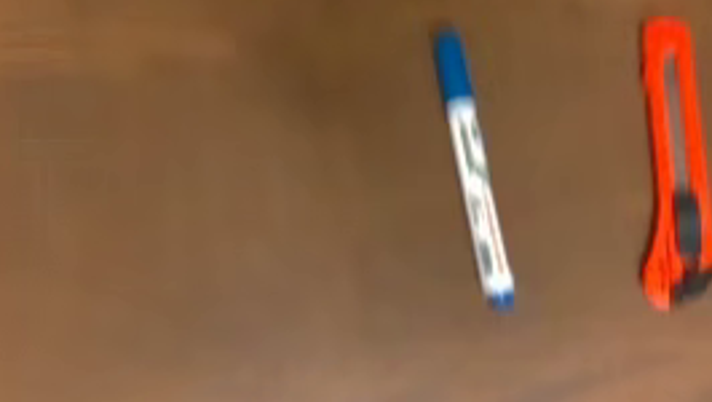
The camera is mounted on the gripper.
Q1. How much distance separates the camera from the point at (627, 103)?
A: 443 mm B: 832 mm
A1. A

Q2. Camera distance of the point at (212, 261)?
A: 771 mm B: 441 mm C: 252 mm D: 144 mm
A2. B

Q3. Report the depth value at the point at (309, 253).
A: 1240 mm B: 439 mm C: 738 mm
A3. B

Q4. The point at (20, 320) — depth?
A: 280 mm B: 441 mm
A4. B

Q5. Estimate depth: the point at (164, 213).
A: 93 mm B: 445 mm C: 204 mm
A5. B

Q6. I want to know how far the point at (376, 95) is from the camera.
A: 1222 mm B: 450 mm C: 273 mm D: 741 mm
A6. B

